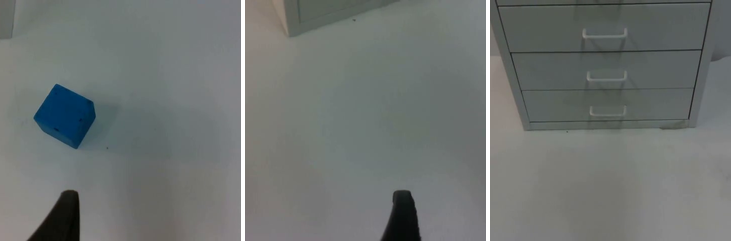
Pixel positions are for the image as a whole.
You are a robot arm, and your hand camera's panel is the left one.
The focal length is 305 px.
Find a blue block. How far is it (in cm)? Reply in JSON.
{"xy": [65, 123], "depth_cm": 33.0}
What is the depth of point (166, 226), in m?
0.334
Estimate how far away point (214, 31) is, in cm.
41.3
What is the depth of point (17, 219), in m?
0.348
